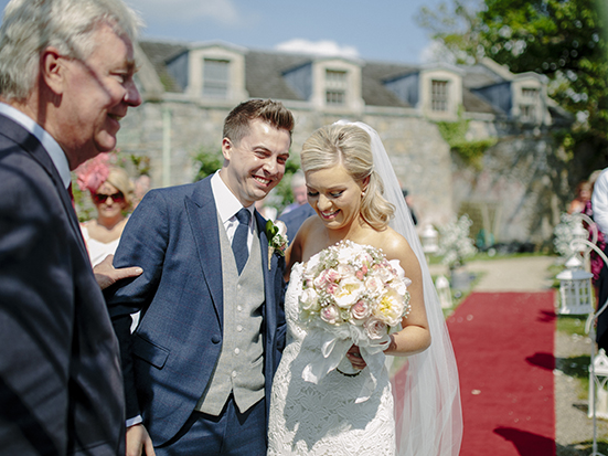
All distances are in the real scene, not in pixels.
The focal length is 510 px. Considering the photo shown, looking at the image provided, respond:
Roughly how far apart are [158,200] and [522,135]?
66.4 ft

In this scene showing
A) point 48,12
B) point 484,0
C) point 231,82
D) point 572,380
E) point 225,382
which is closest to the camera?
point 48,12

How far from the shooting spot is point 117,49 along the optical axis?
4.48 feet

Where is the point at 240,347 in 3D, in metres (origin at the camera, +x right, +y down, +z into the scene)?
(-0.29, 0.55, 2.33)

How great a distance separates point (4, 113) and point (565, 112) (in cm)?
2562

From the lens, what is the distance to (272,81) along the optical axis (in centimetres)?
1937

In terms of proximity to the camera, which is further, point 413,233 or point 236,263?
point 413,233

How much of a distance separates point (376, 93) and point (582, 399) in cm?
1685

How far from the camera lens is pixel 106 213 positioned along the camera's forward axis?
4.67m

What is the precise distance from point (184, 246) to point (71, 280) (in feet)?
3.52

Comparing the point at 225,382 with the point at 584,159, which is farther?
the point at 584,159

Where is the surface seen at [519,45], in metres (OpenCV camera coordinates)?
(8.86, -7.50, 20.97)

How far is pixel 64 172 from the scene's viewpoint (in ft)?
4.36

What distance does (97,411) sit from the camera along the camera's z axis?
4.17ft

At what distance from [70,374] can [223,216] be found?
1301 mm

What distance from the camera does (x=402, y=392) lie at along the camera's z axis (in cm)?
328

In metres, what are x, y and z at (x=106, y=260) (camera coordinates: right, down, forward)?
(-0.82, 0.13, 2.10)

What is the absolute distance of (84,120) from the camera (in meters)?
1.32

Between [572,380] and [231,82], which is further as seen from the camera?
[231,82]

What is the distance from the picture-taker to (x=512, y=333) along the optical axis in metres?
8.61

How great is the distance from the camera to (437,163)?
20.5 m

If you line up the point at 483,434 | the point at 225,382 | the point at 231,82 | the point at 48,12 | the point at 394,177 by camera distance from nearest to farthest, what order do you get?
the point at 48,12
the point at 225,382
the point at 394,177
the point at 483,434
the point at 231,82

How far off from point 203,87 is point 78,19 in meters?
16.4
